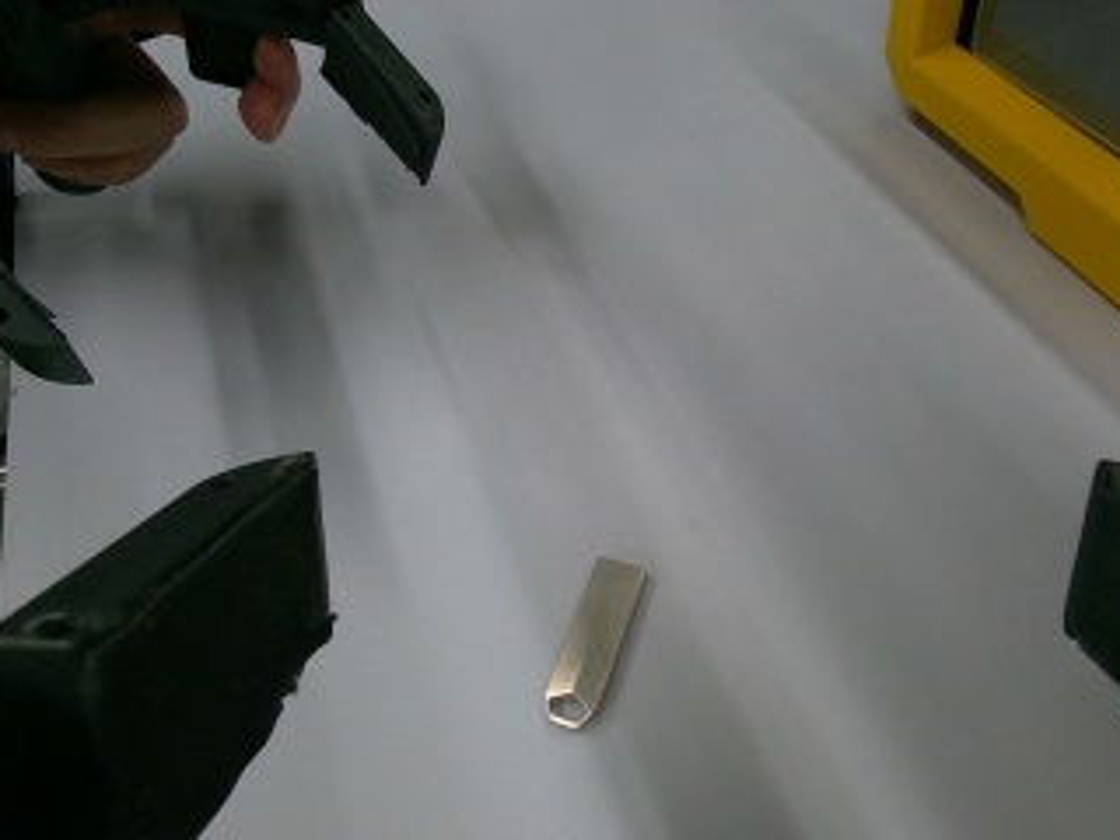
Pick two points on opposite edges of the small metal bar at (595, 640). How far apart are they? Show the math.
Actual span: about 3.8 cm
Edges: (562, 726), (624, 566)
Span in the image = sqrt((624 - 562)^2 + (726 - 566)^2) = 172 px
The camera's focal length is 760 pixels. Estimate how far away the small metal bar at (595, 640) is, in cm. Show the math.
Depth = focal length * actual span / span in the image = 760 * 3.8 / 172 = 16.8 cm
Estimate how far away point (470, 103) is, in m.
0.310
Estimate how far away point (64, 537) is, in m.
0.212
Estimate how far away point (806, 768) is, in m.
0.154
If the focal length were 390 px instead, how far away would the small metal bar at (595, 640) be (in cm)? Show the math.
Depth = focal length * actual span / span in the image = 390 * 3.8 / 172 = 8.6 cm
